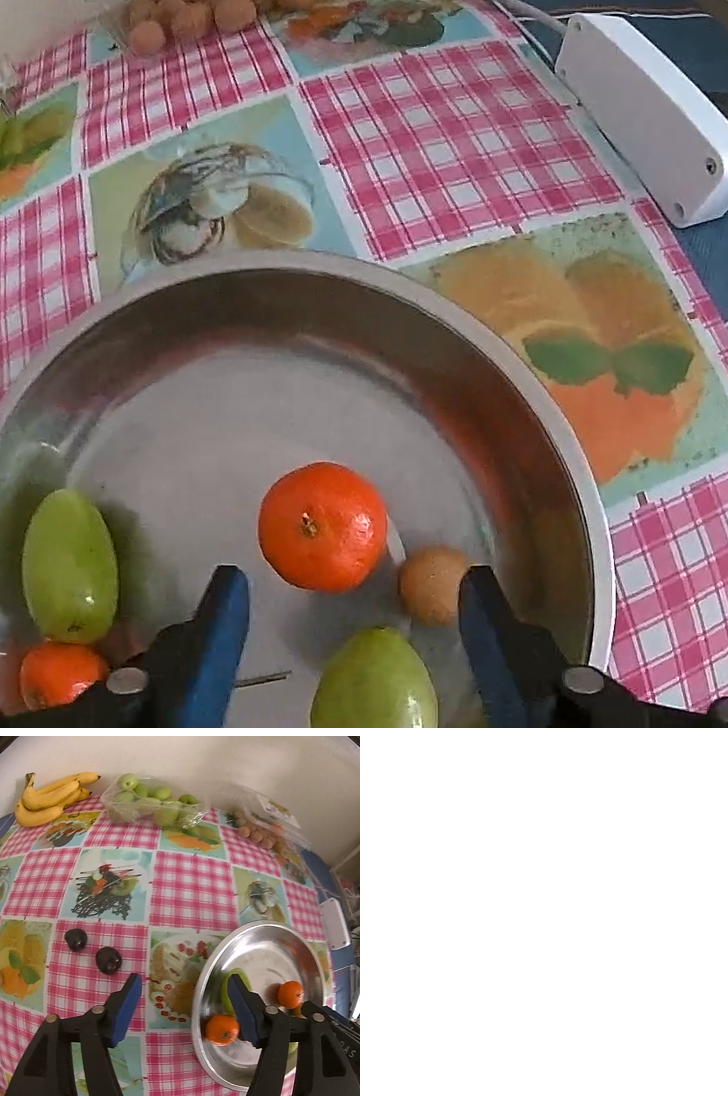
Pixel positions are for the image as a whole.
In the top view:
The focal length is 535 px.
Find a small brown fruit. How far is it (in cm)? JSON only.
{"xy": [434, 585], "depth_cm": 15.6}
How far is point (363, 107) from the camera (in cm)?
22.4
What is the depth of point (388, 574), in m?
0.177
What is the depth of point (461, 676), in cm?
16.5
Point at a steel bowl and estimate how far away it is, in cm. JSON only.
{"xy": [543, 401], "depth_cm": 15.2}
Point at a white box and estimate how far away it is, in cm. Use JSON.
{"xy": [656, 114], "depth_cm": 17.2}
